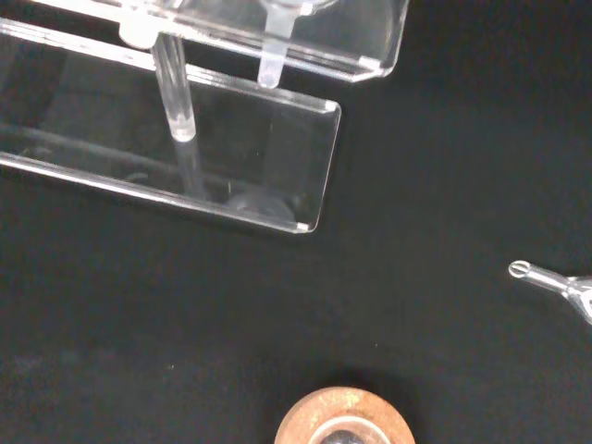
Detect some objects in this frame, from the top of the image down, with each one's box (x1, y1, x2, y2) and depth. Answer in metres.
clear acrylic rack: [0, 0, 407, 233]; 0.375 m
clear test tube: [119, 7, 196, 142]; 0.220 m
round wooden object: [275, 388, 414, 444]; 0.308 m

